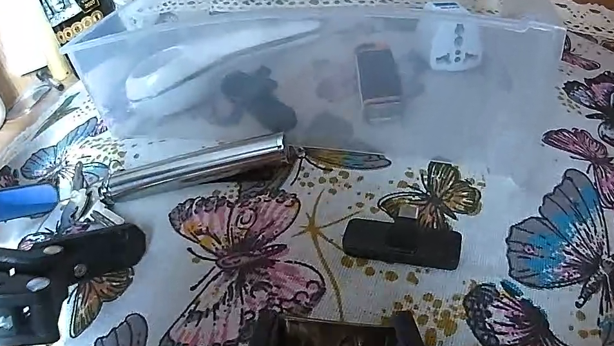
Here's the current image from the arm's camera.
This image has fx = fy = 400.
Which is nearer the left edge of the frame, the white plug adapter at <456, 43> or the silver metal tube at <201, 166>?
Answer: the silver metal tube
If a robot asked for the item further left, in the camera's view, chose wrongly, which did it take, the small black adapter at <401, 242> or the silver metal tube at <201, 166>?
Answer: the small black adapter
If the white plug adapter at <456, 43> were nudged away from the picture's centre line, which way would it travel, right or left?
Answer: right
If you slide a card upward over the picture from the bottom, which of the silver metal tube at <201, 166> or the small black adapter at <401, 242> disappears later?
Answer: the silver metal tube
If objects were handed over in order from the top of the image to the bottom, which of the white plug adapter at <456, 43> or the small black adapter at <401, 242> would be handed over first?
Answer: the white plug adapter
